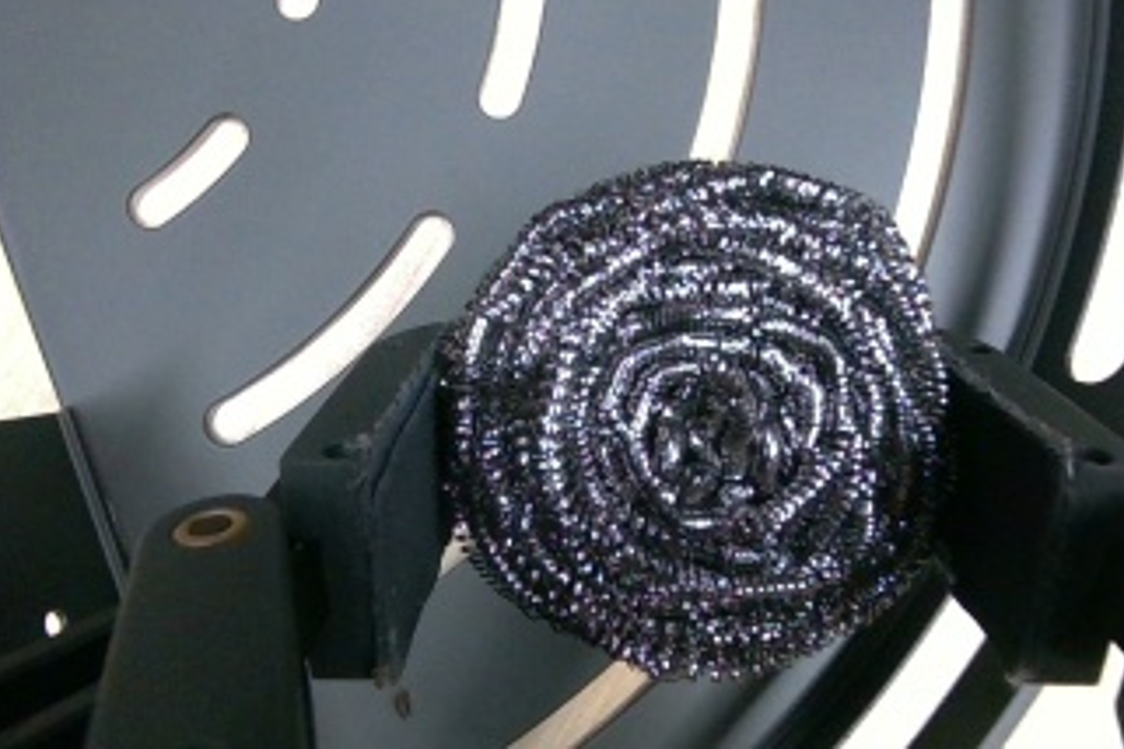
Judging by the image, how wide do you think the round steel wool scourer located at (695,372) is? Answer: Looks like 5.5 cm.
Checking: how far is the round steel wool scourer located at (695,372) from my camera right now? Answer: Its depth is about 8.1 cm.
